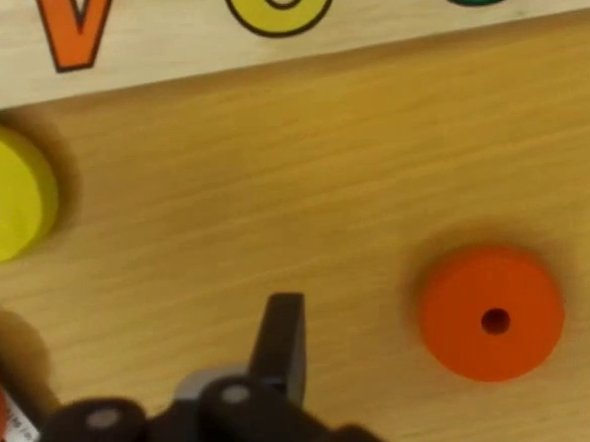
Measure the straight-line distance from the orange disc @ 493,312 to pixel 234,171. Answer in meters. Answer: 0.077
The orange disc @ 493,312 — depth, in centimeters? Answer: 18.9
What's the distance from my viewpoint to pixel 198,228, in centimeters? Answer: 19.9
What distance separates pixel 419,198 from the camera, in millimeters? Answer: 190
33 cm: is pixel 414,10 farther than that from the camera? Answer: No
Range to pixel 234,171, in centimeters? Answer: 19.3
